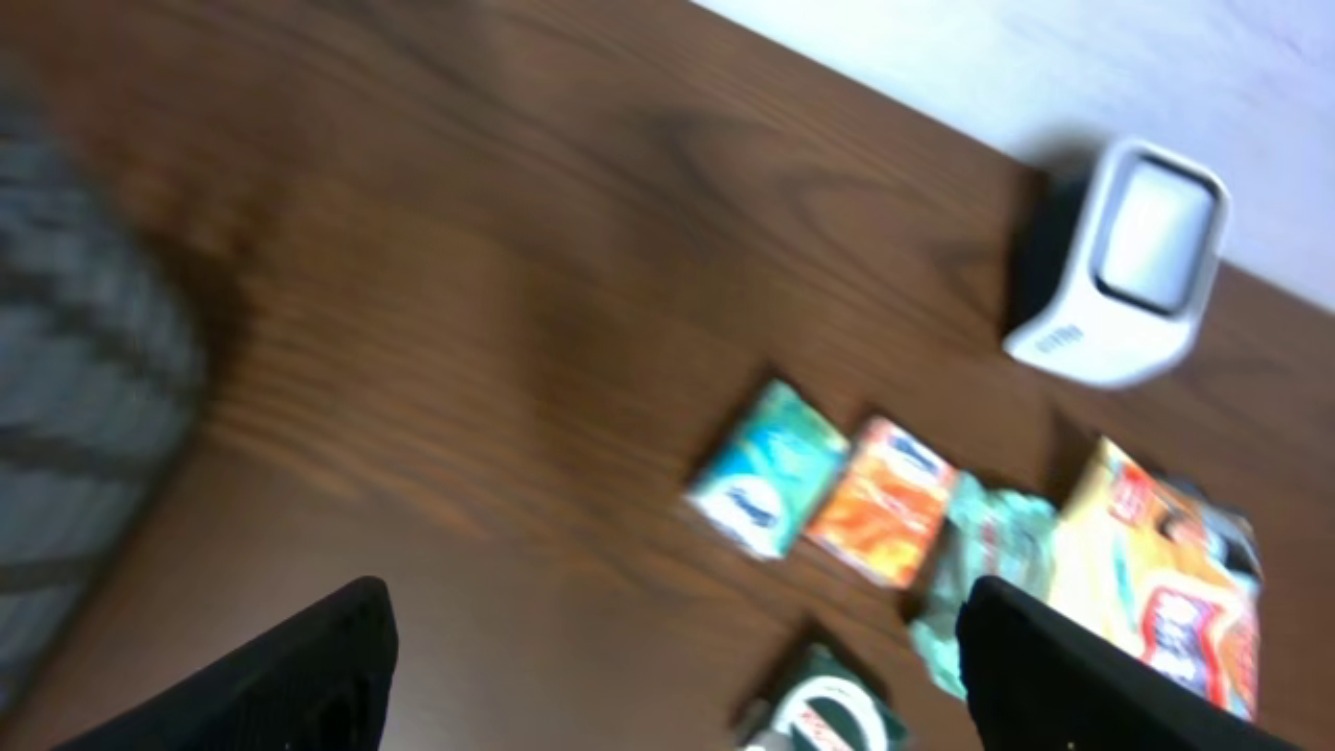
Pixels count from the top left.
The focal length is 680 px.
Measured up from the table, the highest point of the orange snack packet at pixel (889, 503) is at 0.031 m.
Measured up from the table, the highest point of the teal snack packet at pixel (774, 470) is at 0.034 m.
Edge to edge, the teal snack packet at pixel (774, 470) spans 0.075 m.
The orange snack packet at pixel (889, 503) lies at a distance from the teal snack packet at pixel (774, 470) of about 0.066 m.
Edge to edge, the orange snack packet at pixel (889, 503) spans 0.058 m.
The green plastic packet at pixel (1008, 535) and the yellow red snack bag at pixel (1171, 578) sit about 0.095 m from each other.
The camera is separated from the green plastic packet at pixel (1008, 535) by 0.349 m.
